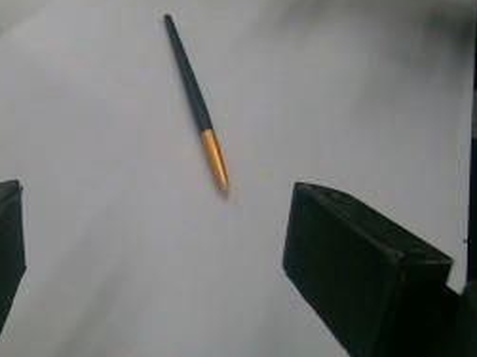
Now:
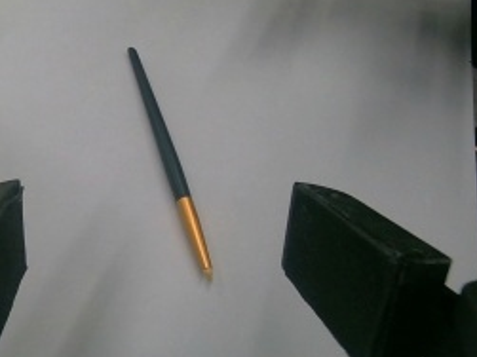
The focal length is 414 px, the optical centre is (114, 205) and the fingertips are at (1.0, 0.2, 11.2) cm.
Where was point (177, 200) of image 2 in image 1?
[201, 133]
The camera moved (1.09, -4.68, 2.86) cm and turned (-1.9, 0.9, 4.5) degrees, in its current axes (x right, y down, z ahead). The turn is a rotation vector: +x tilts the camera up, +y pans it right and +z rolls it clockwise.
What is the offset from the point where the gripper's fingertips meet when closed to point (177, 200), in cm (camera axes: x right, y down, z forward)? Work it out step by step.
Same point in image 1: (201, 133)
Lens distortion: small
Without the rotation = (201, 133) rotated by (1.9, -0.9, -4.5) degrees = (188, 113)
Disparity in y = 113 − 200 = -87 px
Pixels from centre = 113 − 205 = -92 px
Depth = (focal length × move down − pixels from centre × move ahead) / disparity = (414 × (-4.68) − (-92) × 2.86) / (-87) = (-1937.52 − (-263.12)) / (-87) = -1674.4 / (-87) = 19.2 cm
Right of the camera = (x − centre x) × depth / focal length = (177 − 114) × 19.2 / 414 = 2.9 cm
Down from the camera = (y − centre y) × depth / focal length = (200 − 205) × 19.2 / 414 = -0.2 cm
From the fingertips = (right, down, depth) − fingertips = (2.9, -0.2, 19.2) − (1.0, 0.2, 11.2) = (1.9, -0.4, 8.0) cm
Would the fingertips close on that exact spot? no
